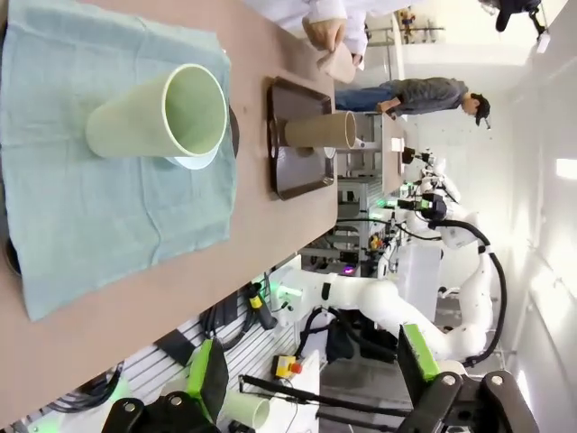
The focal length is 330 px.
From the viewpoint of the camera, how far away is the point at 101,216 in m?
0.35

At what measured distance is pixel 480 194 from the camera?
4317mm

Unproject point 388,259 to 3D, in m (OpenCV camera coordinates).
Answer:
(0.833, 0.311, 2.618)

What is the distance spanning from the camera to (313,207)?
98.6cm

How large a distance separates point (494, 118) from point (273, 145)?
15.121 ft

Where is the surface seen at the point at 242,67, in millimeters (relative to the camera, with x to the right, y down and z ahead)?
(-90, -312, 610)

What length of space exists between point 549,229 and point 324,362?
10.366 feet

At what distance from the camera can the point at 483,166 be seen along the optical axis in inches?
165.58

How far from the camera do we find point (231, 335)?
880 mm

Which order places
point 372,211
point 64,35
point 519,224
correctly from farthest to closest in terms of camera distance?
point 519,224 → point 372,211 → point 64,35

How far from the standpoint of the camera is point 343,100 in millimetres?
2582

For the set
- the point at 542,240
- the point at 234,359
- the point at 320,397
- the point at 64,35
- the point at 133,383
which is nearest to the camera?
the point at 64,35

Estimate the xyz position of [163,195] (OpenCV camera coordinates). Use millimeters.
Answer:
(-178, -38, 448)

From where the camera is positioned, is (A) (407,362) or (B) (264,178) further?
(B) (264,178)

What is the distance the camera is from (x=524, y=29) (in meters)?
2.91

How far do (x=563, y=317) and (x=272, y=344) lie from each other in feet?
11.23

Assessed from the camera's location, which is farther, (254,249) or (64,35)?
(254,249)

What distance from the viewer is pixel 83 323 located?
341 millimetres

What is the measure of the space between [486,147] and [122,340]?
502.4 cm

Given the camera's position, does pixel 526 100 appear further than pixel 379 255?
Yes

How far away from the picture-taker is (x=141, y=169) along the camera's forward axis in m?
0.41

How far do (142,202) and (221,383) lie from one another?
0.35 metres

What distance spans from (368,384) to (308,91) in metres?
3.71
